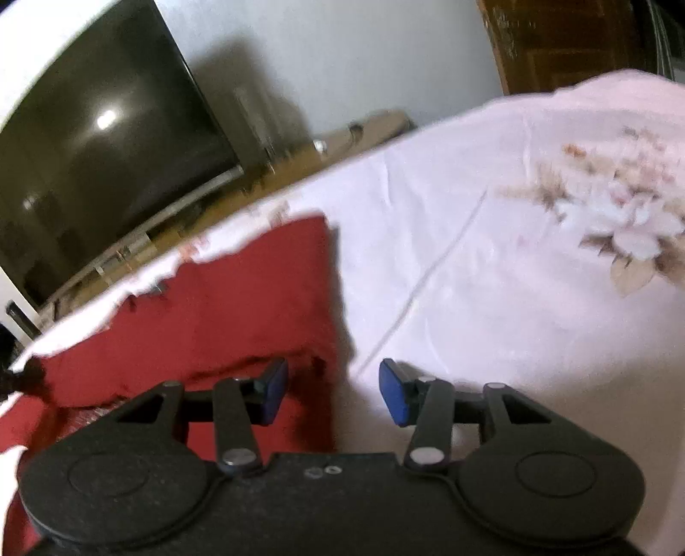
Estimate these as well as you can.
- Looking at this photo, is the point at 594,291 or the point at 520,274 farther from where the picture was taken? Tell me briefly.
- The point at 520,274 sits farther back.
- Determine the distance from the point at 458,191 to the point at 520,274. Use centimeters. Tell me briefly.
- They're about 12.2 cm apart.
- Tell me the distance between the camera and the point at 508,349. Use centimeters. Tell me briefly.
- It's 13.9 cm away.
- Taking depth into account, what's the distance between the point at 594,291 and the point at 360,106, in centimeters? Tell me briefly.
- Roughly 108.9 cm in a straight line.
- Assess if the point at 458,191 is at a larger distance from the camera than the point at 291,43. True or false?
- false
